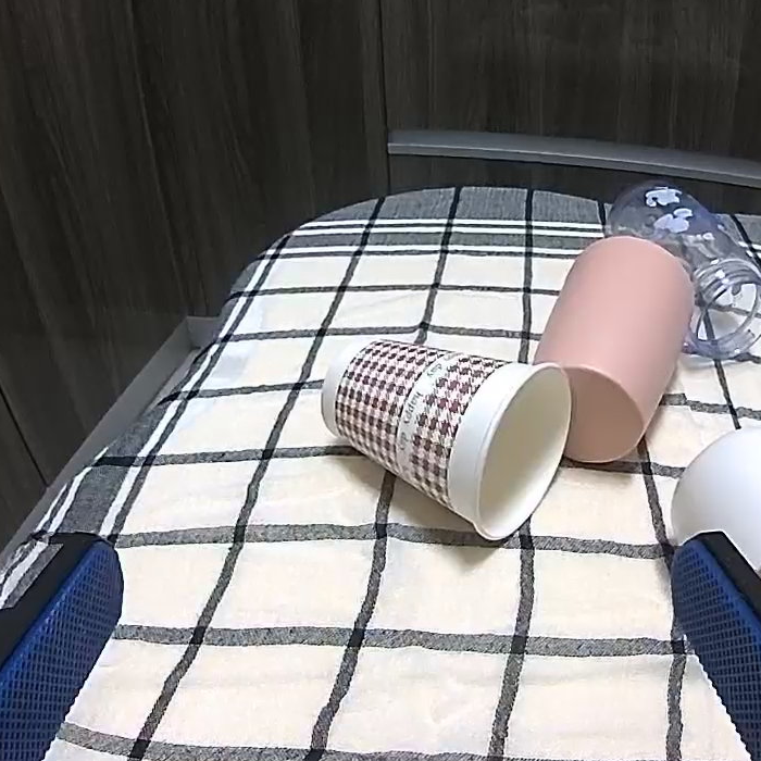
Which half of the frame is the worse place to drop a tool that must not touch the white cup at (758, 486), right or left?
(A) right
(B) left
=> (A) right
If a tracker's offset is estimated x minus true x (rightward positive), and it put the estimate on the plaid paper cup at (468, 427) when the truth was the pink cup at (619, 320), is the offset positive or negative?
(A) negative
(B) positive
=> (A) negative
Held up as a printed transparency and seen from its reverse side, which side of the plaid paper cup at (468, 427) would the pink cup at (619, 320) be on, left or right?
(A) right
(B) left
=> (B) left
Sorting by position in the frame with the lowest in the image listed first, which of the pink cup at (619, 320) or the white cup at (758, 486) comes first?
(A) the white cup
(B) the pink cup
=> (A) the white cup
